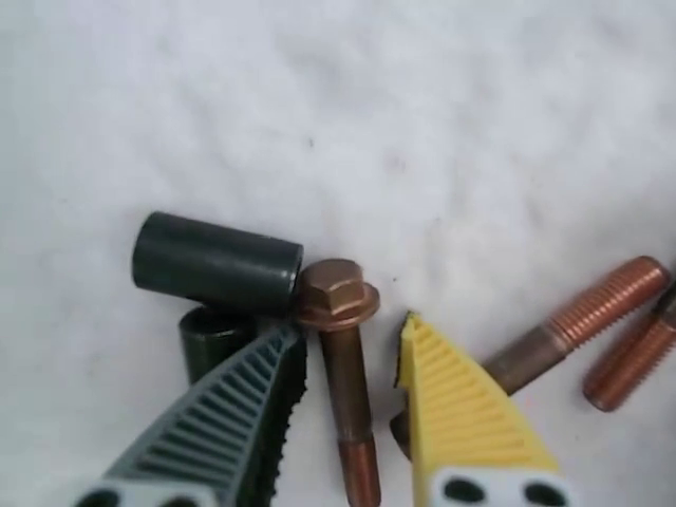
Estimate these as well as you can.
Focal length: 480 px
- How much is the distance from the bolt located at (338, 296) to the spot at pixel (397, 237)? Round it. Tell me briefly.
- Straight line: 2 centimeters.
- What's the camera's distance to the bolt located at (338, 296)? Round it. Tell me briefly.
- Depth: 10 centimeters.
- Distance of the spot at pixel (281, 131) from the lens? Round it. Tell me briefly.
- I'd say 10 centimeters.
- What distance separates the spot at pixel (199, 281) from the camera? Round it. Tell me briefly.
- Looks like 10 centimeters.
